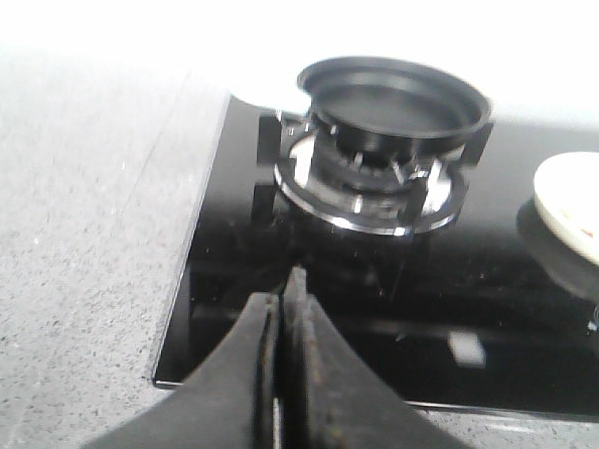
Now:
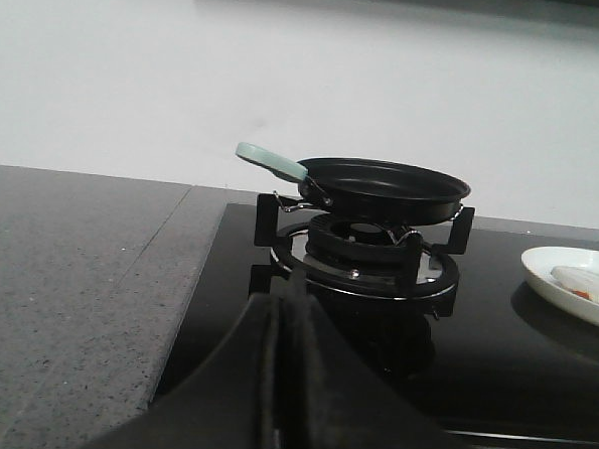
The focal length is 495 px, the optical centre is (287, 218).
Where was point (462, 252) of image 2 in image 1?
[475, 163]
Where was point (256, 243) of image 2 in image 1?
[258, 163]
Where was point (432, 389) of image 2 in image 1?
[417, 350]
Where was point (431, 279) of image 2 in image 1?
[436, 206]
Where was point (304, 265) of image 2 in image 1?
[307, 193]
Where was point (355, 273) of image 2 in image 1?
[359, 201]
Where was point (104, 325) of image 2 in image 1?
[108, 274]
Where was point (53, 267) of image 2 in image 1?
[55, 195]
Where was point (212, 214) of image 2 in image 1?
[216, 109]
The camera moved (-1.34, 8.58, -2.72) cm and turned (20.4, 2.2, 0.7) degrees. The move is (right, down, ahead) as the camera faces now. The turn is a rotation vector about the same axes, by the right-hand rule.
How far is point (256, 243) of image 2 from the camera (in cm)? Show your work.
In image 1: (258, 163)
Lens distortion: small
Without the rotation = (258, 163) rotated by (-20.4, -2.2, -0.7) degrees = (238, 343)
Parallax in y = 343 - 243 = 100 px
Pixels from centre = 343 - 218 = 125 px
Depth = (focal length * move down - pixels from centre * move ahead) / parallax = (495 * 8.58 - 125 * (-2.72)) / 100 = (4247.1 - (-340)) / 100 = 4587.1 / 100 = 45.9 cm
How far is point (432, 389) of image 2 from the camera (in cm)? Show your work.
In image 1: (417, 350)
Lens distortion: small
Without the rotation = (417, 350) rotated by (-20.4, -2.2, -0.7) degrees = (421, 564)
Parallax in y = 564 - 389 = 175 px
Pixels from centre = 564 - 218 = 346 px
Depth = (focal length * move down - pixels from centre * move ahead) / parallax = (495 * 8.58 - 346 * (-2.72)) / 175 = (4247.1 - (-941.12)) / 175 = 5188.22 / 175 = 29.6 cm
